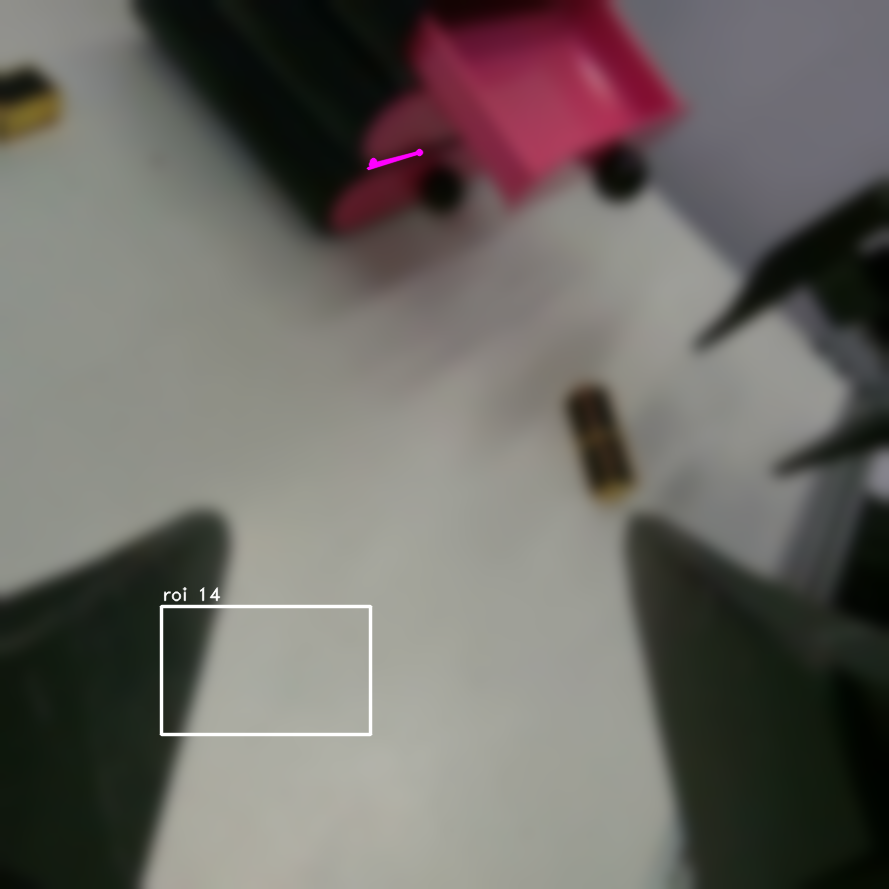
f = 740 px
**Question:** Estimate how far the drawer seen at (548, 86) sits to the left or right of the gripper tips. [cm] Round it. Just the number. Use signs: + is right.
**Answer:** 6

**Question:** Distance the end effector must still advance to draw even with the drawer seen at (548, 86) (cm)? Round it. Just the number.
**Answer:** 36

